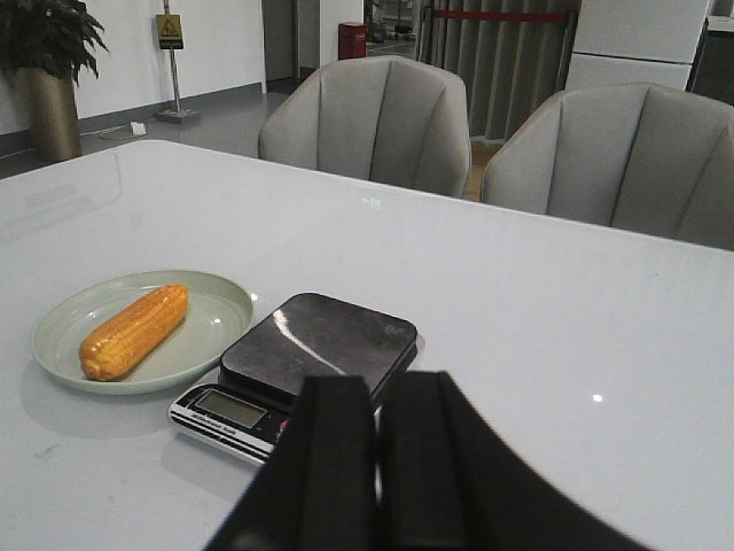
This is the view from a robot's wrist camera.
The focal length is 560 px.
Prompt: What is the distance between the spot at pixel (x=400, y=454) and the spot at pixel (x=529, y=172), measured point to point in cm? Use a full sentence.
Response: A straight line from the spot at pixel (x=400, y=454) to the spot at pixel (x=529, y=172) would be 109.8 cm long.

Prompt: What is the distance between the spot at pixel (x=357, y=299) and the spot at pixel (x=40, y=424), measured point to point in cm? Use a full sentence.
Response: A straight line from the spot at pixel (x=357, y=299) to the spot at pixel (x=40, y=424) would be 32.3 cm long.

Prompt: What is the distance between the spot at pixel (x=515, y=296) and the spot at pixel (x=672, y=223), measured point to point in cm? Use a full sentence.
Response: A straight line from the spot at pixel (x=515, y=296) to the spot at pixel (x=672, y=223) would be 55.7 cm long.

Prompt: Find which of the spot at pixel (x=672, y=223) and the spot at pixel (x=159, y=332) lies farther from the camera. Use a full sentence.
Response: Of the spot at pixel (x=672, y=223) and the spot at pixel (x=159, y=332), the one with the larger depth is the spot at pixel (x=672, y=223).

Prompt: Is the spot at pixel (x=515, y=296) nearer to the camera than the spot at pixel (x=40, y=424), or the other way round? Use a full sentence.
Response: The spot at pixel (x=40, y=424) and the spot at pixel (x=515, y=296) differ in depth, and the closer of them is the spot at pixel (x=40, y=424).

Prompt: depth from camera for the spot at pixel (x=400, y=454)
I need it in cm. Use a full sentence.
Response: The photo places the spot at pixel (x=400, y=454) at a depth of 8.8 cm.

